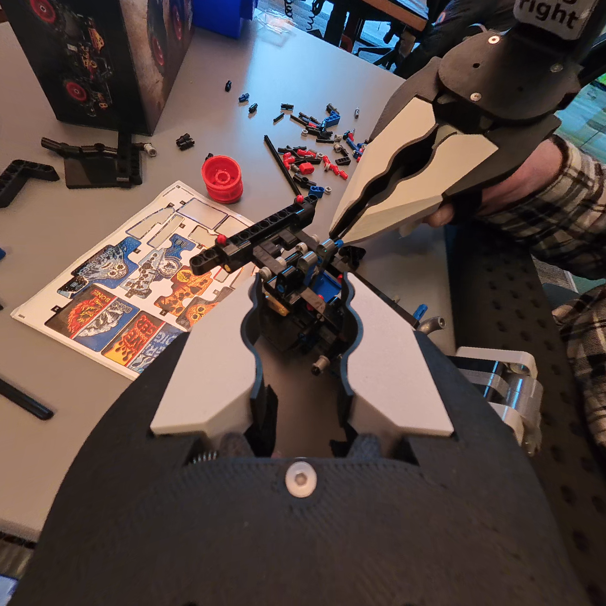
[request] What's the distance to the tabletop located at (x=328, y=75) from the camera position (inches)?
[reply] The camera is 16.0 inches from the tabletop located at (x=328, y=75).
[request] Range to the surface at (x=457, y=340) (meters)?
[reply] 0.212 meters or so.
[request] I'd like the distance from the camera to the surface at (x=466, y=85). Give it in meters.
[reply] The camera is 0.152 meters from the surface at (x=466, y=85).
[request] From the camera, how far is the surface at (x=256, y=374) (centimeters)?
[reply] I'd estimate 7.5 centimeters.
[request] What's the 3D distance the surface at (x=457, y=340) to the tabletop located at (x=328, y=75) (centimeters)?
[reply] approx 44.8 centimeters
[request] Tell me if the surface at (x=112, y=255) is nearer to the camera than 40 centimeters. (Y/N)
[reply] Y
